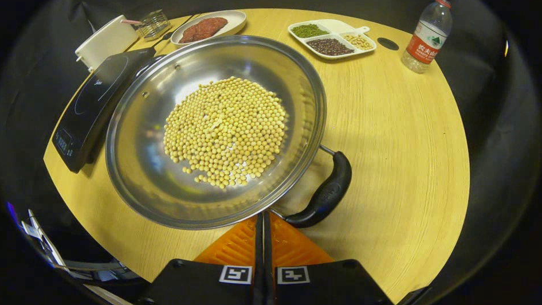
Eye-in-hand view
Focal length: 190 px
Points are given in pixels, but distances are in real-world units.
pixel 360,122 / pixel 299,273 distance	8.6 inches
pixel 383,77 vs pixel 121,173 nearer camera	pixel 121,173
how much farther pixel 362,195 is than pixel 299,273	4.7 inches
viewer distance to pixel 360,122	8.8 inches
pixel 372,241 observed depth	6.4 inches
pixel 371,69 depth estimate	10.4 inches
